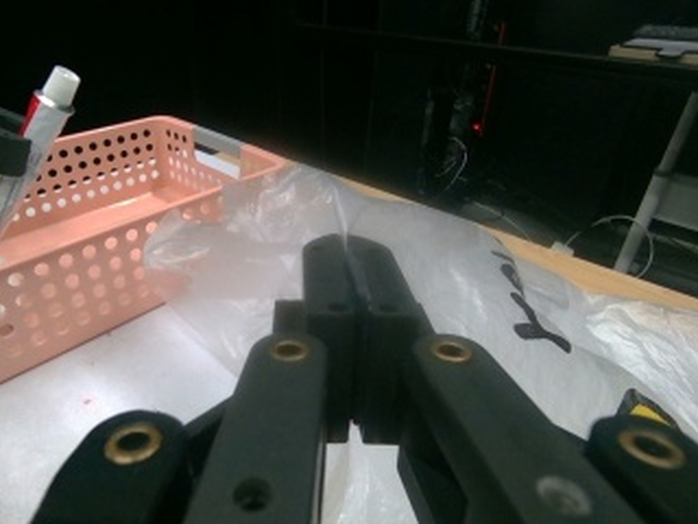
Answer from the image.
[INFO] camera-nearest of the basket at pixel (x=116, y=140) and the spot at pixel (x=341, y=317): the spot at pixel (x=341, y=317)
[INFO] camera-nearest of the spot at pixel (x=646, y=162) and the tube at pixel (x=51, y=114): the tube at pixel (x=51, y=114)
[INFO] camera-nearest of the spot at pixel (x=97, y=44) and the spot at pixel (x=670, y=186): the spot at pixel (x=97, y=44)
